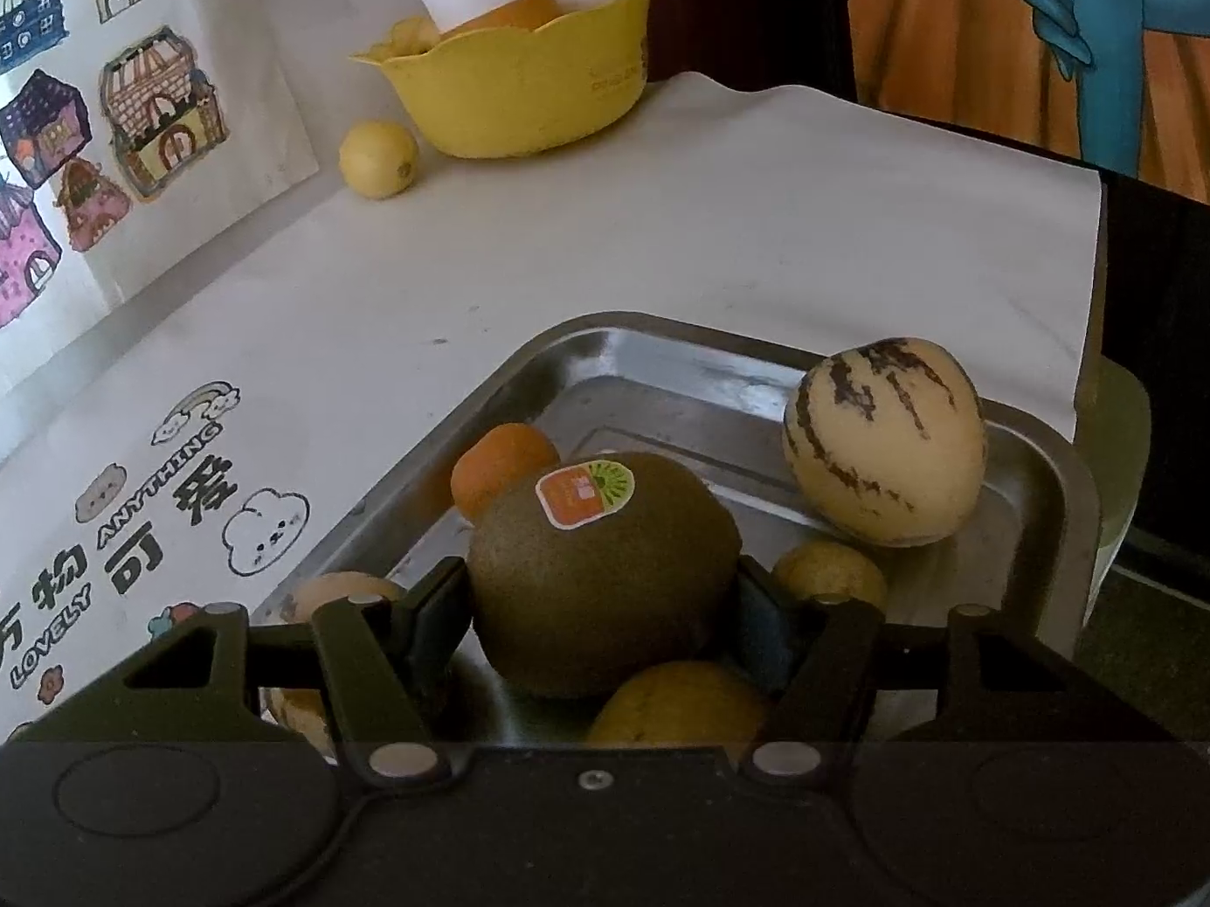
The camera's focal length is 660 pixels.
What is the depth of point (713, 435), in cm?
21.0
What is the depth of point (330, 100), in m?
0.420
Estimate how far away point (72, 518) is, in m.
0.255
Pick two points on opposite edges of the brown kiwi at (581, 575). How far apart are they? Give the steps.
Actual size ≈ 5.1 cm
Opposite edges: (470, 577), (735, 574)
Size in the image = √((735 - 470)² + (577 - 574)²) = 265 px
